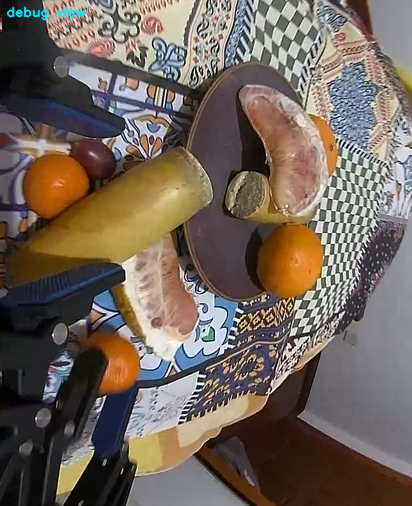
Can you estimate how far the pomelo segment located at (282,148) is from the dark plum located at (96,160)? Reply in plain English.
It comes to 12.9 cm.
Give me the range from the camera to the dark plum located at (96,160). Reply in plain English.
Estimated at 14.1 cm.
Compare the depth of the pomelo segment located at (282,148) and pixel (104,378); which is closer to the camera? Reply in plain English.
The nearer one is pixel (104,378).
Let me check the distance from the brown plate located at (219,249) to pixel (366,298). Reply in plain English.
Around 47.3 cm.
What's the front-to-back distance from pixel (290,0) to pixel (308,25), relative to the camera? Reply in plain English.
2.9 cm behind.
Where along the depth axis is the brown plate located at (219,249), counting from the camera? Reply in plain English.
It's 22.6 cm away.
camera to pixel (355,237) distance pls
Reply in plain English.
Close to 43.3 cm.
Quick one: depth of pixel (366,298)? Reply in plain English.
Depth: 55.5 cm.
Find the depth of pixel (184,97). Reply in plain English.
Maybe 17.4 cm.
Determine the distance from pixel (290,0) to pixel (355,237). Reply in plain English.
About 35.6 cm, straight-line.
